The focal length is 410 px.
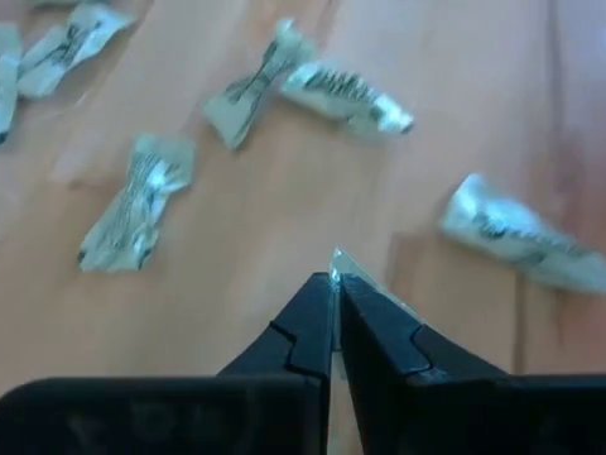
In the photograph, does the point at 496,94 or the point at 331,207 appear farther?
the point at 496,94

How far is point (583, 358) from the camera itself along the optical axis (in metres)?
0.128

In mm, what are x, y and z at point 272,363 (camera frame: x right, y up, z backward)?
(-5, -20, -61)

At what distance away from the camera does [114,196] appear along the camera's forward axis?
150 millimetres

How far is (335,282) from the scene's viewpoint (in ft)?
0.334

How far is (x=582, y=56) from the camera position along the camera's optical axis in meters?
0.183

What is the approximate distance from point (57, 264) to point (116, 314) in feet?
0.094

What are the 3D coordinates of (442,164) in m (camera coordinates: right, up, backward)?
(0.054, 0.024, -0.158)

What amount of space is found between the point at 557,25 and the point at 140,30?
0.194 m

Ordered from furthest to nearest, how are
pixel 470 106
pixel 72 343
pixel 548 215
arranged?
1. pixel 470 106
2. pixel 548 215
3. pixel 72 343

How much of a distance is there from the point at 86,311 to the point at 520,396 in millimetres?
132

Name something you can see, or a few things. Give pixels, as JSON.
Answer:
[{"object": "wrapper", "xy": [341, 268]}]

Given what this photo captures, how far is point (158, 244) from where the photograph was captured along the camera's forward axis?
0.468 ft

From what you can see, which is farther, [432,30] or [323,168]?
[432,30]

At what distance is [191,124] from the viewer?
6.47 inches

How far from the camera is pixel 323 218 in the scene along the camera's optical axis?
0.148m

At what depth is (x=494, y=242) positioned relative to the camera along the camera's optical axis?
0.447ft

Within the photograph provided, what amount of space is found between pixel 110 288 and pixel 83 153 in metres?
0.058
